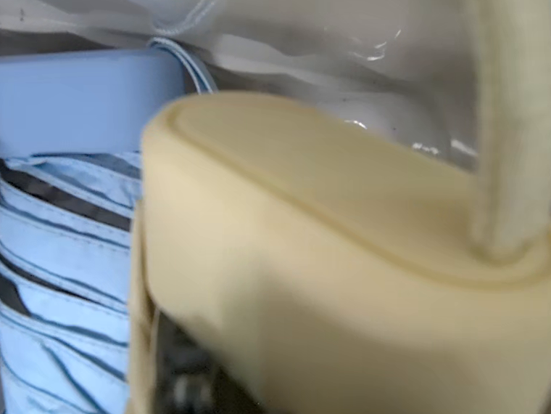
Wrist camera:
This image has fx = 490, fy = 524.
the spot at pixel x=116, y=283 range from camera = 12.5 cm
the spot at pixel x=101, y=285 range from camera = 12.5 cm
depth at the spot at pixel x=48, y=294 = 12.6 cm
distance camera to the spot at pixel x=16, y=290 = 12.8 cm
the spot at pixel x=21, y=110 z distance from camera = 12.5 cm
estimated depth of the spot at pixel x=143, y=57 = 12.5 cm
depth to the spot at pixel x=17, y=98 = 12.4 cm
